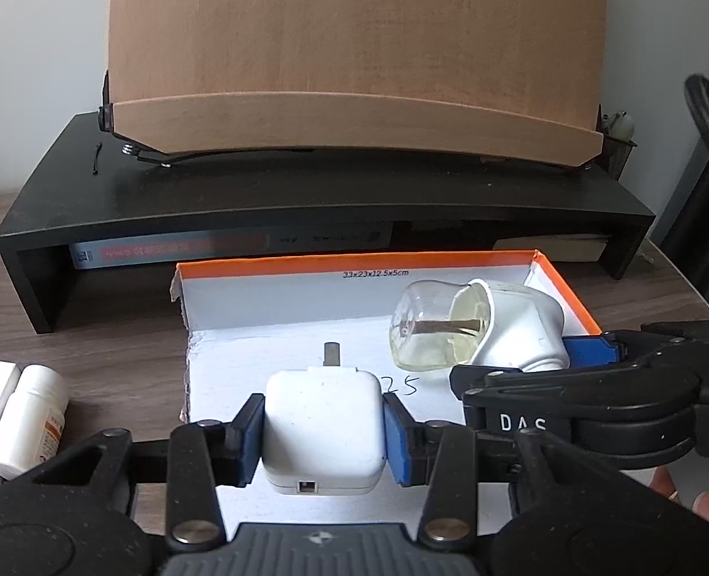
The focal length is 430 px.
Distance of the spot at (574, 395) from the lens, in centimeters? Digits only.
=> 12.9
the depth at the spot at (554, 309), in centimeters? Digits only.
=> 20.9
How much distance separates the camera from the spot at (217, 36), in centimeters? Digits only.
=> 21.4
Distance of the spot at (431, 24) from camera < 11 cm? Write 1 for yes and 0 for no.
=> 0
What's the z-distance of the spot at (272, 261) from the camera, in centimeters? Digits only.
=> 21.9
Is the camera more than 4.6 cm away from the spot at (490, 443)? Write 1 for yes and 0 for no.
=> 1
